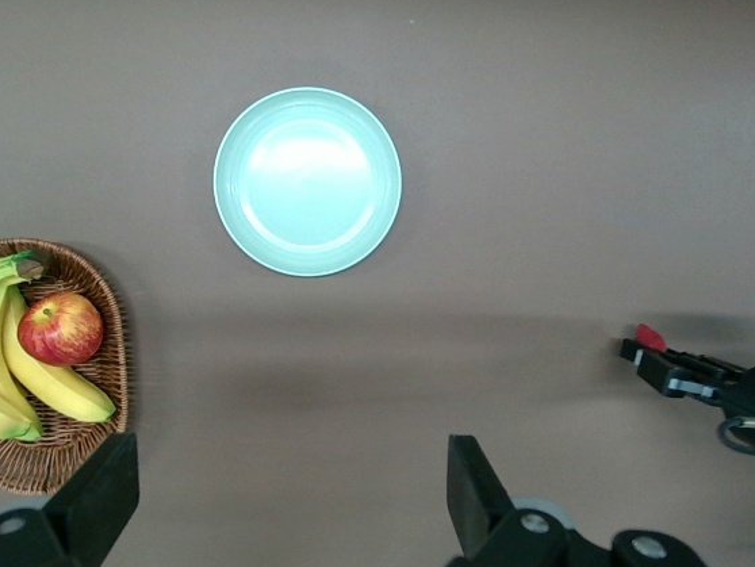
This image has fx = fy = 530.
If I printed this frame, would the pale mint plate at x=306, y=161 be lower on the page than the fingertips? no
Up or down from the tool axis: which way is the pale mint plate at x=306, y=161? up
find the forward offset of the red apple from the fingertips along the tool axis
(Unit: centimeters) 34.7
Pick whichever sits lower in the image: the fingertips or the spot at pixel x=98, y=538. the spot at pixel x=98, y=538
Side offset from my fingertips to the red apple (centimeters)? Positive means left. 25.4
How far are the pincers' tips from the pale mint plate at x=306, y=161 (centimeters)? 43.5
